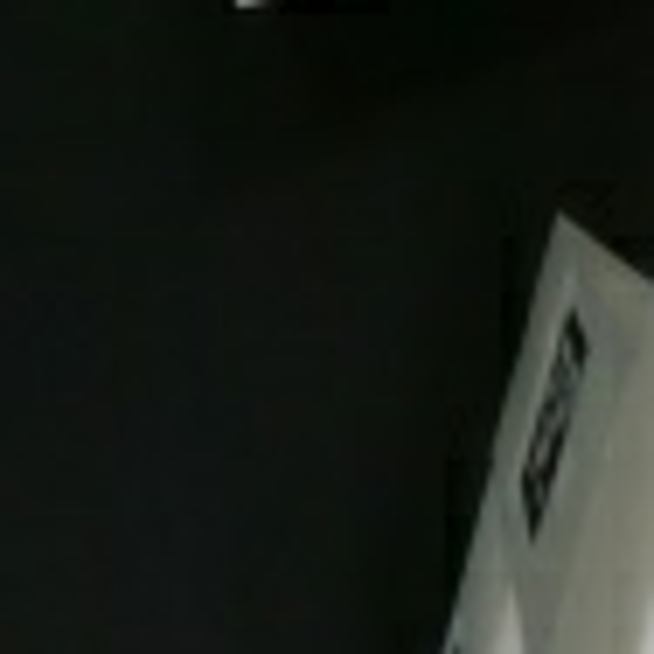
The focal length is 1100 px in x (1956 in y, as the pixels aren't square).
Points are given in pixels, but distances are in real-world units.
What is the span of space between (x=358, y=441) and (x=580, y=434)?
0.214ft

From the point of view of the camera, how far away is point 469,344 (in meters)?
0.21

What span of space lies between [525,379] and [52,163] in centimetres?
9.5

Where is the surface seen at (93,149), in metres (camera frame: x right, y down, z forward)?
(-0.046, -0.020, 0.215)

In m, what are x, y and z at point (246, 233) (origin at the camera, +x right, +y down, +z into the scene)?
(-0.016, -0.010, 0.215)

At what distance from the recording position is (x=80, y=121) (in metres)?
0.21

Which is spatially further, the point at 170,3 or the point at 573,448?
the point at 170,3

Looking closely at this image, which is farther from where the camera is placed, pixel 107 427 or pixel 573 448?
pixel 107 427

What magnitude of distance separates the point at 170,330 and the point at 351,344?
0.04 m

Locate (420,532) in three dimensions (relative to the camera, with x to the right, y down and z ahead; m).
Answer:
(0.019, 0.023, 0.219)

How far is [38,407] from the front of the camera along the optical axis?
22.2 cm

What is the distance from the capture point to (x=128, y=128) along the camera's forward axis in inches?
8.43

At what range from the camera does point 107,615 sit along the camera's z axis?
226 millimetres

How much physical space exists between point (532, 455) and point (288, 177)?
0.189 ft

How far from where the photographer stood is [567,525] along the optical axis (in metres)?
0.16

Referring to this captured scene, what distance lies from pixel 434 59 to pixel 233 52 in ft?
0.13

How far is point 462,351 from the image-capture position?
214 millimetres

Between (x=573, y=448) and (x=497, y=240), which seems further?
(x=497, y=240)

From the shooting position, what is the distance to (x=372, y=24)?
20.8 cm

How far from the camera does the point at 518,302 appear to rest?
0.21 meters

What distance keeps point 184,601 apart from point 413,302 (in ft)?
0.19
